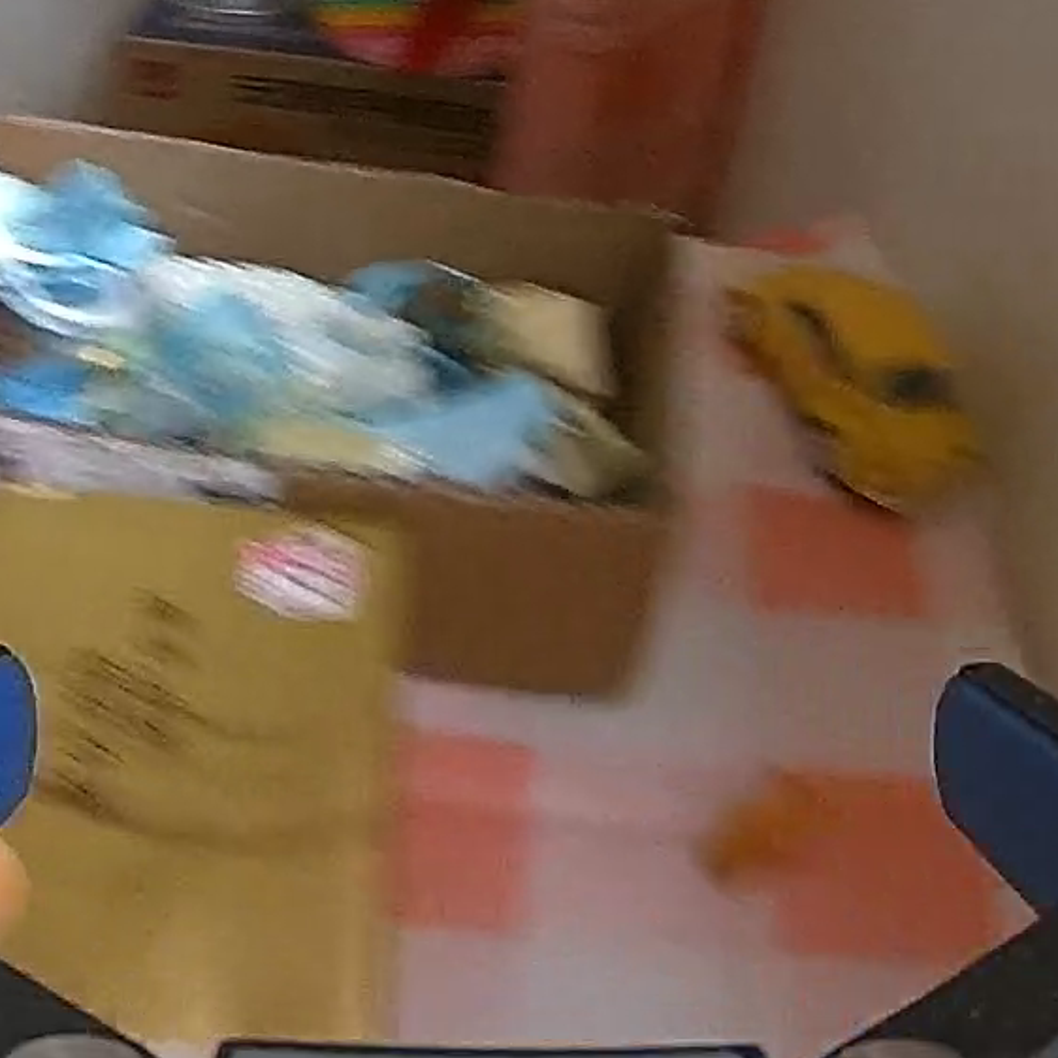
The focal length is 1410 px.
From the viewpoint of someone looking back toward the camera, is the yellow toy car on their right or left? left
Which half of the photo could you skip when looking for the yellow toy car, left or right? left
